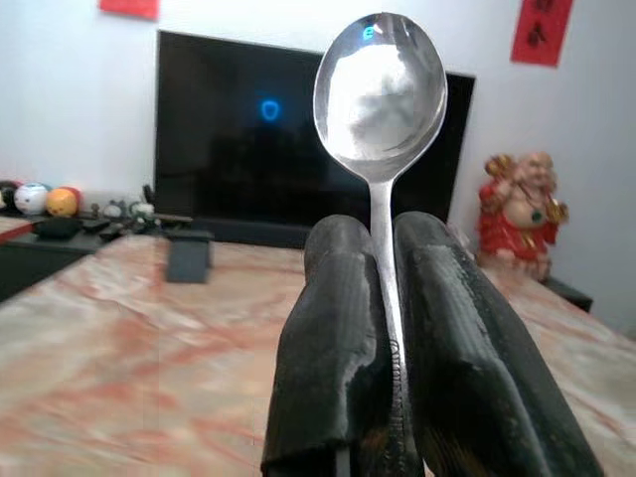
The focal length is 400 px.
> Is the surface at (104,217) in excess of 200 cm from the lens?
no
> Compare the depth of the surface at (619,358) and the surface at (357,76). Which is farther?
Farther: the surface at (619,358)
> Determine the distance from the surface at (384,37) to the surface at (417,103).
It comes to 2.3 cm.
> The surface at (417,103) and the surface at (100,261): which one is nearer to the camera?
The surface at (417,103), by the look of it.
